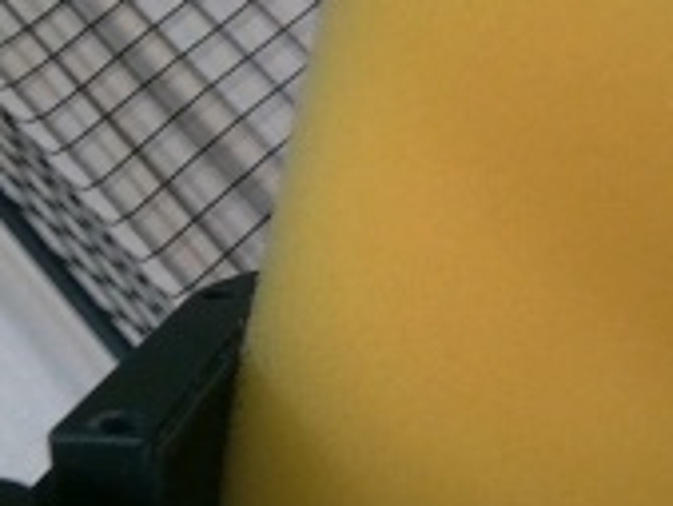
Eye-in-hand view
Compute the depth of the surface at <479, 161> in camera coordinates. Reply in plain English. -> The estimated depth of the surface at <479, 161> from the camera is 0.073 metres.
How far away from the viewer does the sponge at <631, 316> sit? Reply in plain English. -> Seen from the camera, the sponge at <631, 316> lies at a depth of 0.069 metres.
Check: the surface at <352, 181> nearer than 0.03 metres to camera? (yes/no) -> no
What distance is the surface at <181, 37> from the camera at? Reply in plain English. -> From the lens, the surface at <181, 37> is about 0.257 metres away.
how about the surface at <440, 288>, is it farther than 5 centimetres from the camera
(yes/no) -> yes
